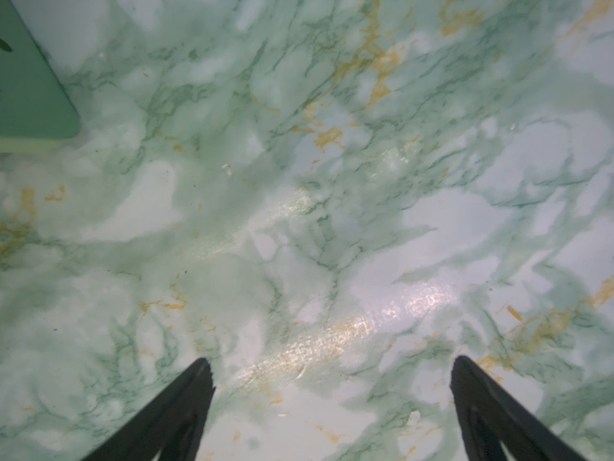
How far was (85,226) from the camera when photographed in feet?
0.49

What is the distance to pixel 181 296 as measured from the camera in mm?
152

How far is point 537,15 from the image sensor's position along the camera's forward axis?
0.317ft

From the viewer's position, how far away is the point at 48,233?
154 mm

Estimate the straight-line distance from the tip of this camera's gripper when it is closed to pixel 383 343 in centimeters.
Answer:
6.0

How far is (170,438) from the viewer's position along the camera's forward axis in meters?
0.08

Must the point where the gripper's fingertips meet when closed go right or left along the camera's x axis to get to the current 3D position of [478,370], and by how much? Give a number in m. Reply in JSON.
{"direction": "right", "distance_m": 0.050}

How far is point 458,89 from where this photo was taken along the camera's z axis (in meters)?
0.11

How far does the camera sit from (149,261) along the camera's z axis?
14.9 cm

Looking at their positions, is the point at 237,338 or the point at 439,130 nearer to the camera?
the point at 439,130

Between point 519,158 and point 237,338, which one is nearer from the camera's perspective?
point 519,158

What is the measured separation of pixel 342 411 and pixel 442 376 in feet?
0.20

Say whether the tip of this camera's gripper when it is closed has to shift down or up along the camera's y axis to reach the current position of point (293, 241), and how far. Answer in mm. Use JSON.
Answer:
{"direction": "up", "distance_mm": 43}

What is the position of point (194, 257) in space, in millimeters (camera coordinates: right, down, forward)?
(-59, 13, 145)

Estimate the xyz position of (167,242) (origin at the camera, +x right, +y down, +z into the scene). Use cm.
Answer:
(-7.4, 0.6, 14.5)

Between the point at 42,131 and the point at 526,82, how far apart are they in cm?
20.7

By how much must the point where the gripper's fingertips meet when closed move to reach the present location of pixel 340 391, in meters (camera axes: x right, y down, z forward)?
(0.013, 0.041, 0.058)

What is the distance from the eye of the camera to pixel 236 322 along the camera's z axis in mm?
151

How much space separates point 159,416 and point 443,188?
0.424ft

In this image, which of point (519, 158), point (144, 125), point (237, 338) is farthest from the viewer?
point (237, 338)

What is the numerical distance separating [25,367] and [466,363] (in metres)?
0.25

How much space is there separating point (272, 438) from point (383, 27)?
0.725 feet

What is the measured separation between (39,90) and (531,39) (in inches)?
8.38

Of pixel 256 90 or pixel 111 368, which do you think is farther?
pixel 111 368

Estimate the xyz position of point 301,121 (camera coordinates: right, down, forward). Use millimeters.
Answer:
(-2, -48, 120)

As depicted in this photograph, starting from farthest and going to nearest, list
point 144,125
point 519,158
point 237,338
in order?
point 237,338 → point 144,125 → point 519,158

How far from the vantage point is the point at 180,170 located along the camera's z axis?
0.13 m
